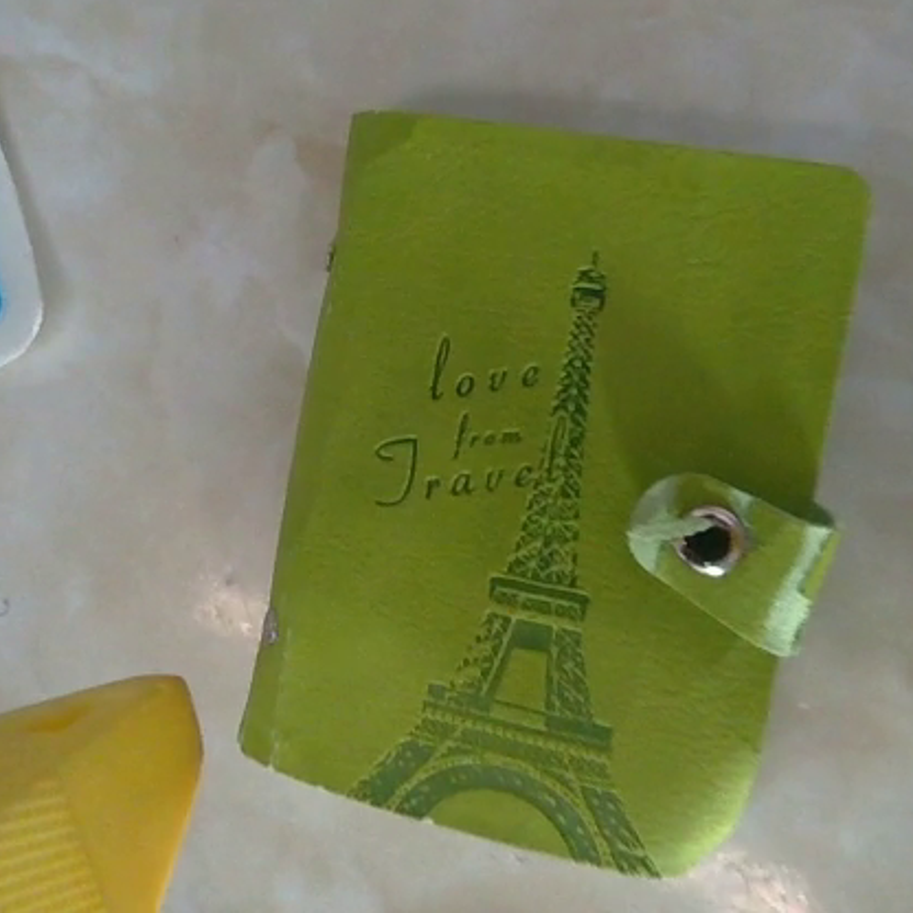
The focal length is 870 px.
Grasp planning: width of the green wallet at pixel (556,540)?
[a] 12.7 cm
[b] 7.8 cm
b
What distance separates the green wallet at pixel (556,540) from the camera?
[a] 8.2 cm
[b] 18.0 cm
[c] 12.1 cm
c
